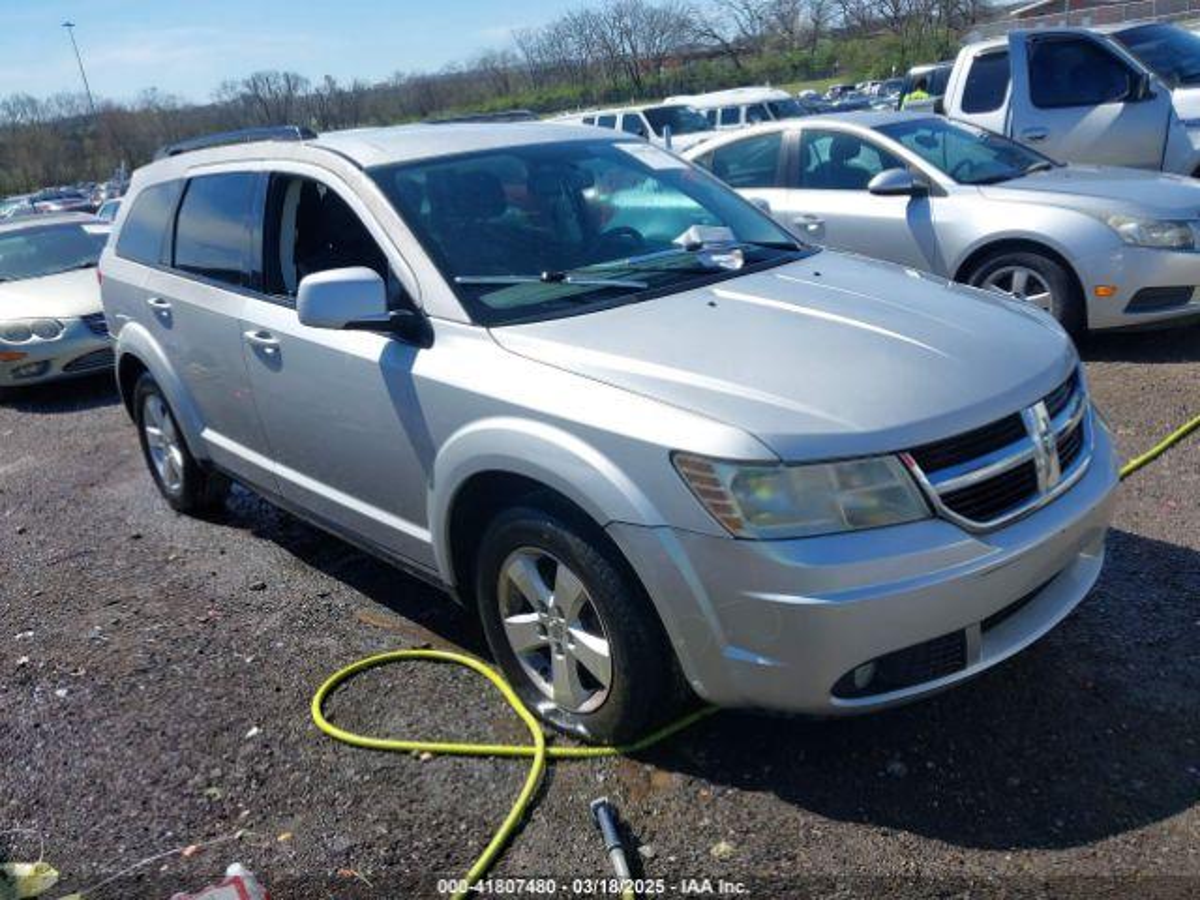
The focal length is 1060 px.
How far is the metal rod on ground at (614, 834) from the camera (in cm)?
277.9
